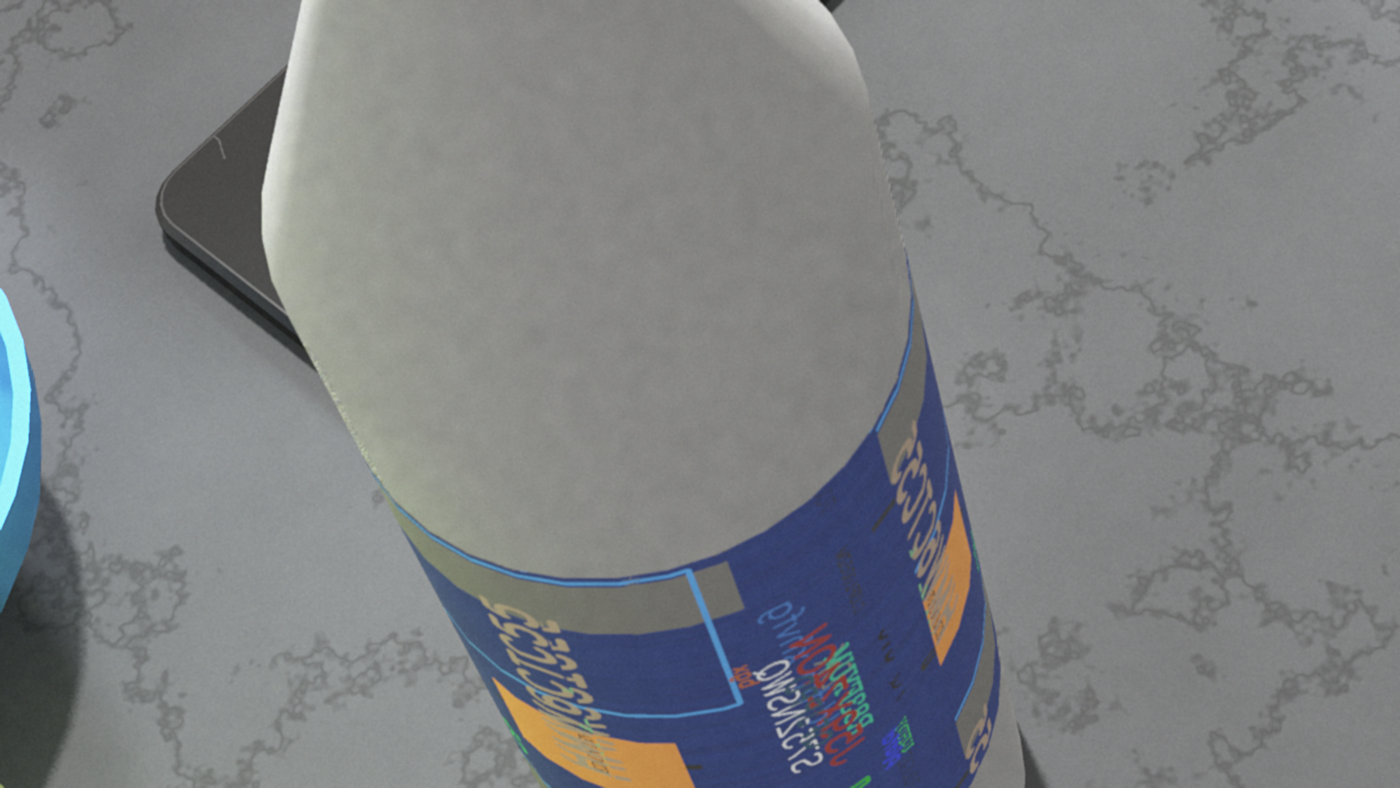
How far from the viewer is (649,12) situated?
14.49 inches

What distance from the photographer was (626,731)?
460 mm

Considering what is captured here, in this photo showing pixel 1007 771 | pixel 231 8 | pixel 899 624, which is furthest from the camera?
pixel 231 8

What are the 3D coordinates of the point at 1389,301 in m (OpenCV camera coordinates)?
(0.122, -0.016, 0.594)

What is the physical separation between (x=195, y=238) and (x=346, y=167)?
0.265 metres

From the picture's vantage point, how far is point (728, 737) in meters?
0.461

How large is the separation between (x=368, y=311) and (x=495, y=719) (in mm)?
205

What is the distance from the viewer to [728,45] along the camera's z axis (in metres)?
0.379

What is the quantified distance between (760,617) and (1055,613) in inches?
5.84

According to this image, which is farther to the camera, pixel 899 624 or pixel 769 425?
pixel 899 624

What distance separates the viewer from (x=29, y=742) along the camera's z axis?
59.8 cm

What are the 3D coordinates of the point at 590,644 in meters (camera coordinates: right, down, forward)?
(-0.014, 0.033, 0.437)

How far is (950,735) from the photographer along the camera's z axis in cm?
50.0

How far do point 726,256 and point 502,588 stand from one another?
69 mm

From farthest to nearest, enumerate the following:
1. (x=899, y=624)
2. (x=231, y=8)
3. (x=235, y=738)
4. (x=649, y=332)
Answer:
1. (x=231, y=8)
2. (x=235, y=738)
3. (x=899, y=624)
4. (x=649, y=332)

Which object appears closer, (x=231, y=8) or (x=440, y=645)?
(x=440, y=645)

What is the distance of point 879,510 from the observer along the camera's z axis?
43.8 centimetres

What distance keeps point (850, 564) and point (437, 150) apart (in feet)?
0.324

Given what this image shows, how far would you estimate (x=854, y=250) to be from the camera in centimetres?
39.9

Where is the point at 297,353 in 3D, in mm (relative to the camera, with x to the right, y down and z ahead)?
(-75, -8, 630)

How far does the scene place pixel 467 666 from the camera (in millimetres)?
590

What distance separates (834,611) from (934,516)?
0.94 inches
